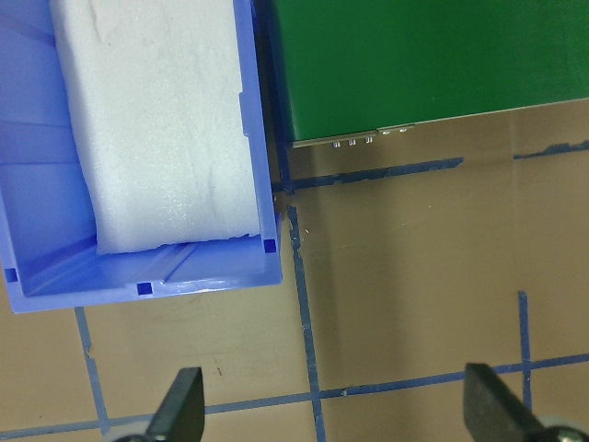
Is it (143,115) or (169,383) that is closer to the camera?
(143,115)

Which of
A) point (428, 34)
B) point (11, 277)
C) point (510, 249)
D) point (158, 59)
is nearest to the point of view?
point (11, 277)

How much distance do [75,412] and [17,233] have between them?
0.867ft

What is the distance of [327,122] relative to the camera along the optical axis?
0.36m

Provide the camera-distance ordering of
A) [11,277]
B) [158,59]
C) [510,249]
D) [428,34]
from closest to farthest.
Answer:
[11,277]
[428,34]
[158,59]
[510,249]

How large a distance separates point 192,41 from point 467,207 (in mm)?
320

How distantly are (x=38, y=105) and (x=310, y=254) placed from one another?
28.4 cm

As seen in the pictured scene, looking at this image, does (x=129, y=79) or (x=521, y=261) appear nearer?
(x=129, y=79)

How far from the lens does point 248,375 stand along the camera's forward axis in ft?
1.56

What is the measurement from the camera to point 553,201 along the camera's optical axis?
17.93 inches

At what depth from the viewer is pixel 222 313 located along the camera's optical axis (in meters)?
0.46

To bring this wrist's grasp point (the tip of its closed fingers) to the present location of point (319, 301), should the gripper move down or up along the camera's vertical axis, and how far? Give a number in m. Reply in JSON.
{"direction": "down", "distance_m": 0.028}

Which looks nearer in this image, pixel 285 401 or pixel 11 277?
pixel 11 277

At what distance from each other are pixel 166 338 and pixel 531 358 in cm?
41.0

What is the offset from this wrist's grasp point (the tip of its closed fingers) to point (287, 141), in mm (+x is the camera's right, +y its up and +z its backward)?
(-21, 129, -213)

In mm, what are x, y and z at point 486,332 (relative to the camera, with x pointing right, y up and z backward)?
(211, -123, -476)

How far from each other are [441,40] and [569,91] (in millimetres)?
124

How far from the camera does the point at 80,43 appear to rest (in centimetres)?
38.4

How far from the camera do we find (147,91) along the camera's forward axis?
0.39 m

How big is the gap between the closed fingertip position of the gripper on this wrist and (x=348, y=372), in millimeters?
339

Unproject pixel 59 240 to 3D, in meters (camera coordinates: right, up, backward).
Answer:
(-0.203, -0.015, -0.364)

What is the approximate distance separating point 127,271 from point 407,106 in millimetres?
272

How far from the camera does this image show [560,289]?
471 millimetres

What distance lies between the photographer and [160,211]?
1.339 ft

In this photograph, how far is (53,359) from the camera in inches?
18.32

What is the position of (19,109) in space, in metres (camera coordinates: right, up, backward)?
(-0.218, 0.089, -0.334)

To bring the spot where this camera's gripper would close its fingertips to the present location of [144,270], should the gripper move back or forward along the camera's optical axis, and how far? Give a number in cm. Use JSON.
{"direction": "forward", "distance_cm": 19.3}
